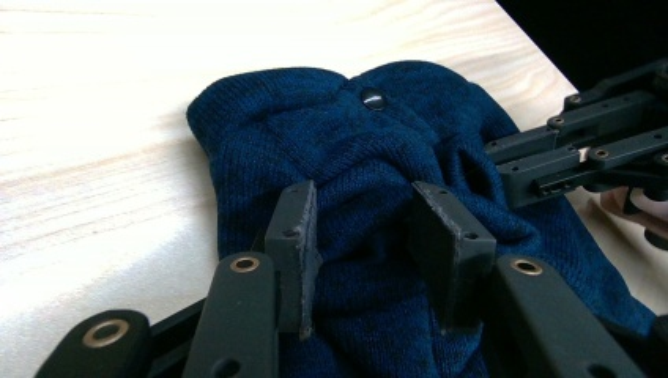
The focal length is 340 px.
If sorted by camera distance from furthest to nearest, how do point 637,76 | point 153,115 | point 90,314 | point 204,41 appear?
point 637,76 > point 204,41 > point 153,115 > point 90,314

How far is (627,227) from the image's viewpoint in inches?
9.88

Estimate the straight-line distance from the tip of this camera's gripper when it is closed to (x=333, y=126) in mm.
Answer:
30

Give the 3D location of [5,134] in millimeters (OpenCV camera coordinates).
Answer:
(-96, -16, 100)

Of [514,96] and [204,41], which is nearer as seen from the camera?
[204,41]

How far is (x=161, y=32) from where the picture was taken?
145mm

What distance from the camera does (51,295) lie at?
8.6 centimetres

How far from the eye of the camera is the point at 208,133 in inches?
4.00

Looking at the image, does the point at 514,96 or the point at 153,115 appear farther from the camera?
the point at 514,96

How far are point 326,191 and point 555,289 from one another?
5.9 cm

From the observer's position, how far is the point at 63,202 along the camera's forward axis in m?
0.098

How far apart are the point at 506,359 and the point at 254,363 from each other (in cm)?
4.6

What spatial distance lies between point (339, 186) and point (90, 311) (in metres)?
0.073

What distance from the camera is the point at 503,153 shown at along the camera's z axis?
17.4cm

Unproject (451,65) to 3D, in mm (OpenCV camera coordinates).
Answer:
(86, -91, 251)

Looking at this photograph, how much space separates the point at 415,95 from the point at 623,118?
0.108m

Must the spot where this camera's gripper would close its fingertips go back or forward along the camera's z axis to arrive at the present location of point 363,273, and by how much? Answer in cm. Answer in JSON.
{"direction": "back", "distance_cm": 1.8}

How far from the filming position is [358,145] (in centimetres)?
10.3

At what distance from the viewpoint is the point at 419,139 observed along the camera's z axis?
0.113 m

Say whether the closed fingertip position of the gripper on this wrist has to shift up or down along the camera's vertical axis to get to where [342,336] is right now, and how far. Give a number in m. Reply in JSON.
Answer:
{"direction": "down", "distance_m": 0.030}

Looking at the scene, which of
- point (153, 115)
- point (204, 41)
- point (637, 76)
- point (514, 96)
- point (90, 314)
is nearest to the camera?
point (90, 314)

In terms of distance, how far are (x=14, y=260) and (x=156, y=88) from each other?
73mm

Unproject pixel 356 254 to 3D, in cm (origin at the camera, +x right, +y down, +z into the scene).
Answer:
(0.7, 1.9, 10.1)

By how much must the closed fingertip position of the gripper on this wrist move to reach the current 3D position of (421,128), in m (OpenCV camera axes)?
(0.028, -0.034, 0.034)

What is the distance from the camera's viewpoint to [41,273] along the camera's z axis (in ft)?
0.288

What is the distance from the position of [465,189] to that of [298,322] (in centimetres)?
8.4

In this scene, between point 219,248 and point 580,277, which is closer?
point 219,248
